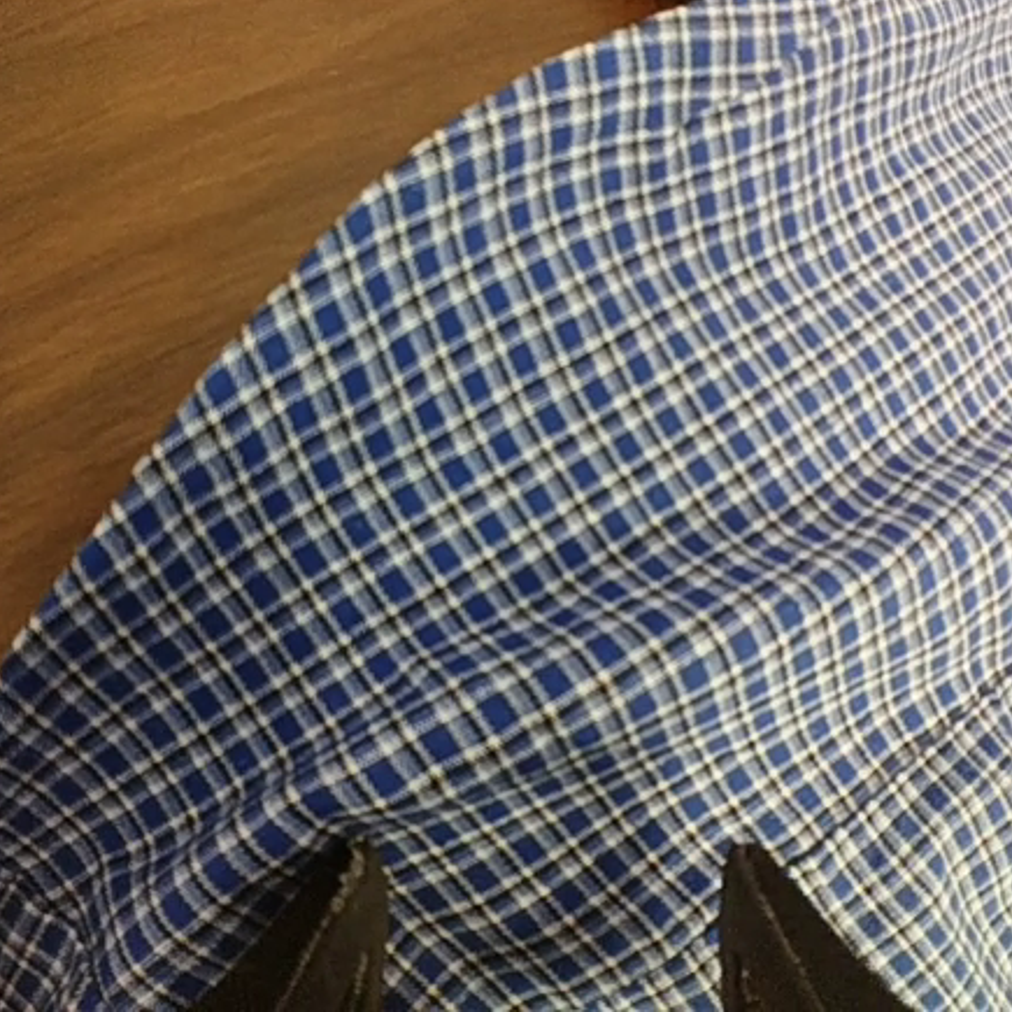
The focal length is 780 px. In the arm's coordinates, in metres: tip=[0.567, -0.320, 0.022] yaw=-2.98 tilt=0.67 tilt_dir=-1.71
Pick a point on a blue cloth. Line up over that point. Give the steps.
Blue cloth: at (747, 447)
Going straight down, the gripper lands at: (548, 880)
Gap right in the picture ~ 0.030 m
Gap up in the picture ~ 0.060 m
Picture right, in the arm's axes = (cos(yaw), sin(yaw)) = (cos(-2.98), sin(-2.98)) = (-0.987, -0.161)
Picture up, in the arm's axes = (-sin(yaw), cos(yaw)) = (0.161, -0.987)
Move = gap right * picture right + gap up * picture up = 0.030 * (-0.987, -0.161) + 0.060 * (0.161, -0.987) = (-0.020, -0.064) m
Goal = tip + move = (0.567, -0.320) + (-0.020, -0.064) = (0.547, -0.384) m
Length of the move = sqrt((-0.020)**2 + (-0.064)**2) = 0.067 m
Lined up already (within 0.02 m)? 0.067 >= 0.02, so no
